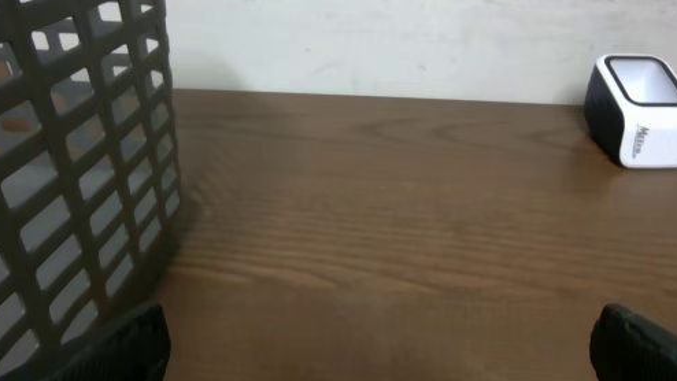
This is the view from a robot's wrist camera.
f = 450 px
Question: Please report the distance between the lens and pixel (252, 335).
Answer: 29.6 cm

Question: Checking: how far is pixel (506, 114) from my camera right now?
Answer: 55.6 cm

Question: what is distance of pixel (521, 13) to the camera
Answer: 51.2 cm

